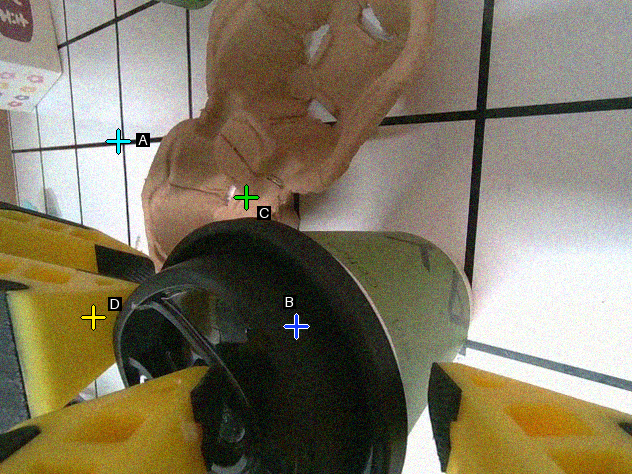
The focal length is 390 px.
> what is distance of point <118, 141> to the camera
34.4 cm
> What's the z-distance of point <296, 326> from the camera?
8.0 cm
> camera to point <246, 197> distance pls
24.8 cm
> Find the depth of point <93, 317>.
10.2 cm
